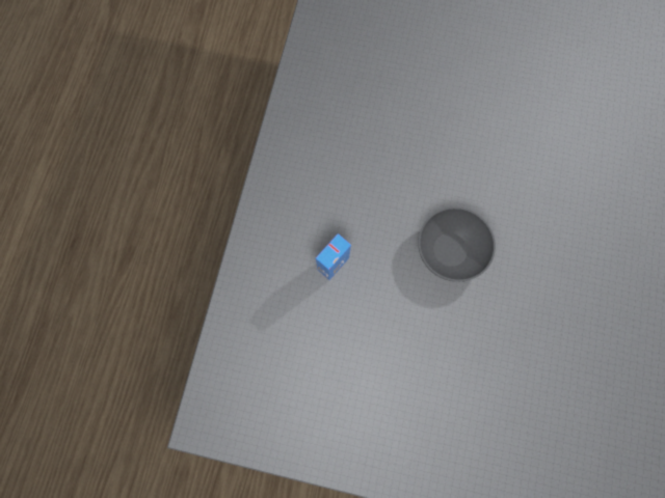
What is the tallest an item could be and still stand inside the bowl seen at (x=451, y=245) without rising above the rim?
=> Approximately 3.8 cm.
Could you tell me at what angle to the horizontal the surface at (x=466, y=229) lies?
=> Approximately 40 degrees.
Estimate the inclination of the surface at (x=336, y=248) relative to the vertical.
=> Approximately 90 degrees.
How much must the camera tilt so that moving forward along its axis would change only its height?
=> Approximately 13 degrees.
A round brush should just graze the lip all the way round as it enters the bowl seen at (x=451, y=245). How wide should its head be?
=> Approximately 10.6 cm.
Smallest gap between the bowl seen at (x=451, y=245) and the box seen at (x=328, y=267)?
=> Approximately 9.9 cm.
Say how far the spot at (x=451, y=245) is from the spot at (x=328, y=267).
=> Approximately 21.1 cm.
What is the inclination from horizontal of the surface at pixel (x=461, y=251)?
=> Approximately 1 degree.
